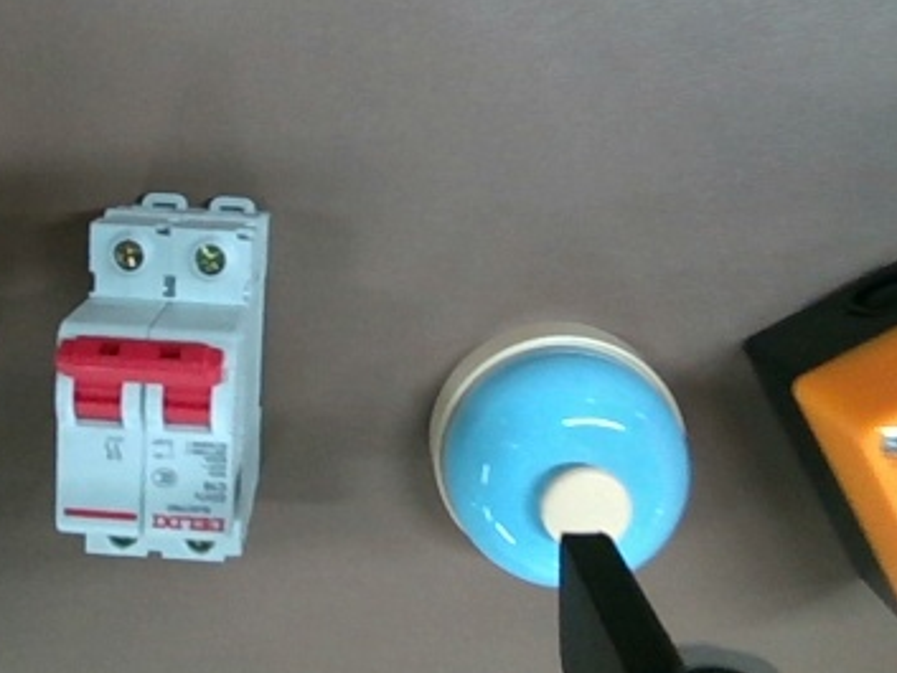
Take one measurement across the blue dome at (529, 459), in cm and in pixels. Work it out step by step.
Physical size ≈ 6.1 cm
Endpoints: (435, 482), (682, 424)
Apparent size = sqrt((682 - 435)^2 + (482 - 424)^2) = 254 px
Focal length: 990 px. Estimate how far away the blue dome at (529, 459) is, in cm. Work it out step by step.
Distance = focal length * physical size / apparent size = 990 * 6.1 / 254 = 23.8 cm
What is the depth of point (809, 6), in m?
0.243
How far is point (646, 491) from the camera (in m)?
0.223
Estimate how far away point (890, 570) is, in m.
0.210
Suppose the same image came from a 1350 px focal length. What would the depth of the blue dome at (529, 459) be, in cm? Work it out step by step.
Distance = focal length * physical size / apparent size = 1350 * 6.1 / 254 = 32.4 cm
